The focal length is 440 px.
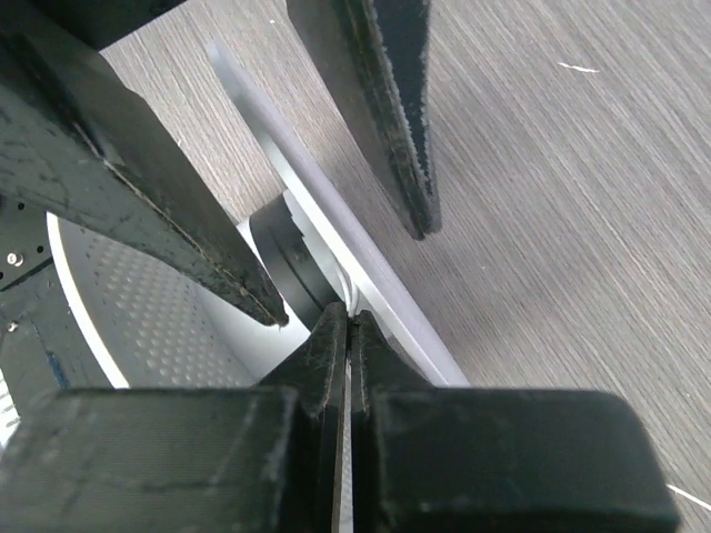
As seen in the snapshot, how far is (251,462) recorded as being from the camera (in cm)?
3.2

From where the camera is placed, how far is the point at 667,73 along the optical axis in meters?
0.28

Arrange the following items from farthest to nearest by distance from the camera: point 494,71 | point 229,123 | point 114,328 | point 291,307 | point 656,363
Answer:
point 229,123, point 494,71, point 656,363, point 291,307, point 114,328

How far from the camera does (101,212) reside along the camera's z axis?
0.233 feet

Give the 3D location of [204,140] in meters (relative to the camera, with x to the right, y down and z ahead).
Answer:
(-0.115, -0.095, 0.326)

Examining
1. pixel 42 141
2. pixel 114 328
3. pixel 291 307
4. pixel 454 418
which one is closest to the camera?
pixel 454 418

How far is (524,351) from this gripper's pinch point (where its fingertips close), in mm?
171

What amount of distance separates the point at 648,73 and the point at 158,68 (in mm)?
351

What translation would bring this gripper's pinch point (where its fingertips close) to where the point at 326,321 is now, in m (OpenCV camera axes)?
(-0.006, -0.002, -0.022)

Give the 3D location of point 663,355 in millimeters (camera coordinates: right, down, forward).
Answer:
(186, 55, 262)

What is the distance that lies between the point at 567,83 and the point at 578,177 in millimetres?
64

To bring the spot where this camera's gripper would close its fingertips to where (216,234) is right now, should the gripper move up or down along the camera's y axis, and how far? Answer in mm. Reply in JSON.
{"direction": "up", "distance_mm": 25}

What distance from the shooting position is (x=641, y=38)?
0.28 metres

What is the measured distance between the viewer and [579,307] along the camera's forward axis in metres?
0.27

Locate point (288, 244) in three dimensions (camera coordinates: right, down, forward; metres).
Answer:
(-0.027, -0.008, 0.172)

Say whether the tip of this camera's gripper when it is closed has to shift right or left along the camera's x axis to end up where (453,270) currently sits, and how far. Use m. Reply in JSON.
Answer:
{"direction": "right", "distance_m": 0.066}

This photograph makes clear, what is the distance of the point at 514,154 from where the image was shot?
28.7cm

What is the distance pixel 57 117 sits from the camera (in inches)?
2.38

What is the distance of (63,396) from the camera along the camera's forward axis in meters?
0.04

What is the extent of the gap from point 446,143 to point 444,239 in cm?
6.6

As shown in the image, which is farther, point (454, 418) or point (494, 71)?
point (494, 71)

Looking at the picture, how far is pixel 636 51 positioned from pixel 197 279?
319 mm

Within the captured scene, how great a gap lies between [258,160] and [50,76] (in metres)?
0.26

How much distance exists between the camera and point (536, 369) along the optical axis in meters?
0.27

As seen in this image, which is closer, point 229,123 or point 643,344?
point 643,344

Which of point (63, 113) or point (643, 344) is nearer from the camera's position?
point (63, 113)

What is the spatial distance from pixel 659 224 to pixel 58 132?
31.0 cm
